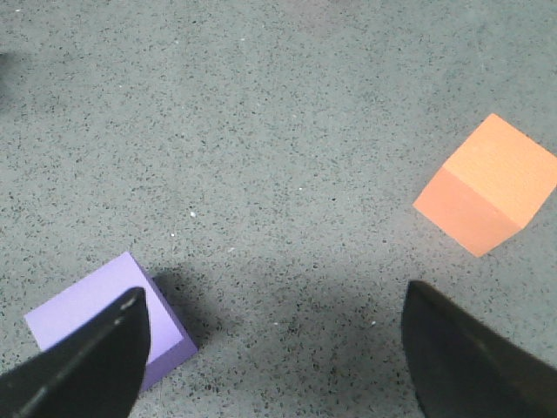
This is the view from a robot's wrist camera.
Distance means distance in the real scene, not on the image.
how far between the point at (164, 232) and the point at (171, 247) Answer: About 1.3 cm
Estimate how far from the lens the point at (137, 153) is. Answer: About 33.8 cm
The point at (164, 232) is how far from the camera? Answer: About 31.2 cm
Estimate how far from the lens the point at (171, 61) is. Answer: About 37.7 cm
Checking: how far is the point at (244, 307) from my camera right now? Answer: About 29.2 cm
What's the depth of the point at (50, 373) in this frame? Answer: About 7.2 cm
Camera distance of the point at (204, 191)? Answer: About 32.6 cm
